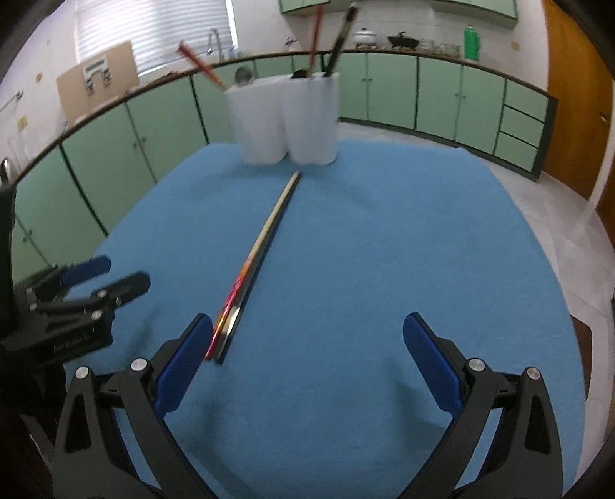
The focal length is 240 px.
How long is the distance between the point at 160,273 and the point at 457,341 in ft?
0.84

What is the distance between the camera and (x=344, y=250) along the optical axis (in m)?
0.19

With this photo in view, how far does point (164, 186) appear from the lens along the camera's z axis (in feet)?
1.10

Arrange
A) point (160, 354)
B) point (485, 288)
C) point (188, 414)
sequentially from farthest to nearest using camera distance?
point (485, 288)
point (188, 414)
point (160, 354)

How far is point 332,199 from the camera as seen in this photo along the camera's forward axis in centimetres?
24.6

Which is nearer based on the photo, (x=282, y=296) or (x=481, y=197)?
(x=282, y=296)

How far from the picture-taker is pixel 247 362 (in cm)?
13.4

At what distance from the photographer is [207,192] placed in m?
0.29

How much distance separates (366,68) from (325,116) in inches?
79.35

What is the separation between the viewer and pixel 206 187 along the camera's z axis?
0.30 metres

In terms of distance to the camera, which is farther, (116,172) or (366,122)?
(366,122)

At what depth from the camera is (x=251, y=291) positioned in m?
0.17

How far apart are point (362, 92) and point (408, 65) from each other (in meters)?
0.54

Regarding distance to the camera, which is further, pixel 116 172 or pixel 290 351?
pixel 116 172

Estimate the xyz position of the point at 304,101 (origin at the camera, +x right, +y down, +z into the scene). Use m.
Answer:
(-0.005, -0.178, 0.238)

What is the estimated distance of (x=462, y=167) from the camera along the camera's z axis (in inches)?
11.45

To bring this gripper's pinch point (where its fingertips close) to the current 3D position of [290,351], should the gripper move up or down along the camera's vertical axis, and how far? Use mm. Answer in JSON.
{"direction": "down", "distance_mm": 26}

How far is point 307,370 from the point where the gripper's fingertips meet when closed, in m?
0.04

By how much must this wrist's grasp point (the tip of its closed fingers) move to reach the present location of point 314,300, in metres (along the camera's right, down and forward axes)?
(0.003, -0.002, 0.034)

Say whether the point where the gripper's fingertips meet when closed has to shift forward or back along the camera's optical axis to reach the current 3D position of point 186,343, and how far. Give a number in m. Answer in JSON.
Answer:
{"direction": "back", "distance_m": 0.050}

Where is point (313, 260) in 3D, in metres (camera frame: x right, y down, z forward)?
(0.004, 0.007, 0.189)

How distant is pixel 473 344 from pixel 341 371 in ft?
0.30

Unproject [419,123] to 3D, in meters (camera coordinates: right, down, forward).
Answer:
(0.948, -1.099, 1.644)

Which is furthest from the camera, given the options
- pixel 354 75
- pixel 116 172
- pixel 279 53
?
pixel 354 75

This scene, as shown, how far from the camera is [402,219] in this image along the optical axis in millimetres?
214

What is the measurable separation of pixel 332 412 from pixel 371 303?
78 millimetres

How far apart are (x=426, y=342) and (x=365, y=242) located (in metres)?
0.12
